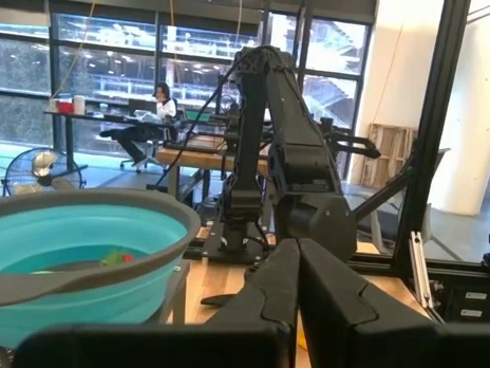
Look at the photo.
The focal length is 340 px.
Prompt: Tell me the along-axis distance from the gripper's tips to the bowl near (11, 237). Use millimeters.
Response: 179

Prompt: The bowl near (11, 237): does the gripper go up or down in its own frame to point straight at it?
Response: down

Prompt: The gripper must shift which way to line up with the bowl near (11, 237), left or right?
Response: left

